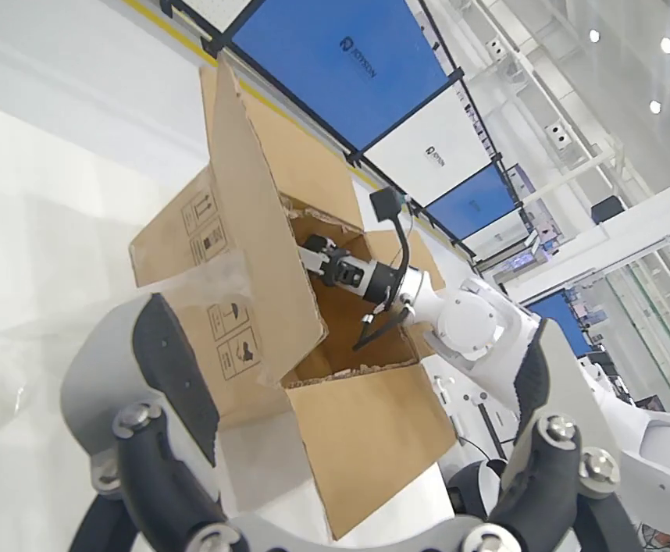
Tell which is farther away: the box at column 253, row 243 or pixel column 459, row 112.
Pixel column 459, row 112 is deeper.
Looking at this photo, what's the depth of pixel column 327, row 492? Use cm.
Maybe 27.2 centimeters.
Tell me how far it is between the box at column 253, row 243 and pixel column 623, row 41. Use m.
They're about 10.537 meters apart.
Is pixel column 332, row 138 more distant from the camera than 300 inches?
nope
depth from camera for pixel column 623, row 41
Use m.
It's roughly 7.404 meters from the lens.
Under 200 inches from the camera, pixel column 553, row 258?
nope
